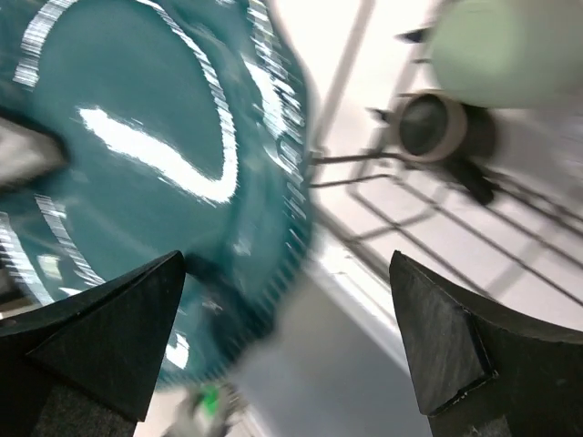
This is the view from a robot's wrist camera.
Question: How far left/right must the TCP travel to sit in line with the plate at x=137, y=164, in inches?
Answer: My estimate is 2.5 inches left.

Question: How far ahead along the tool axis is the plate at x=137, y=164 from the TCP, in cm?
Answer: That'd be 3.3 centimeters.

